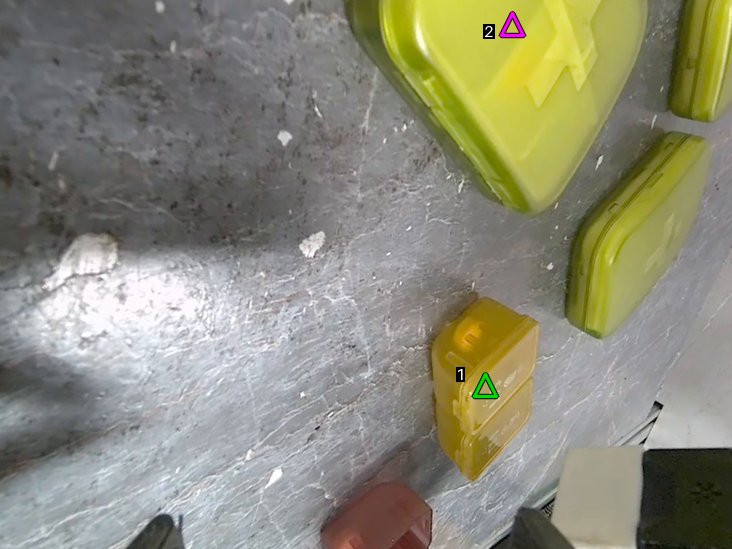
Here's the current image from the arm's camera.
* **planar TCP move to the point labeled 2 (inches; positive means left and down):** [-1.4, -3.3]
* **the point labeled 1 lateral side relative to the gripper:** right
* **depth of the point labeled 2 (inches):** 4.1
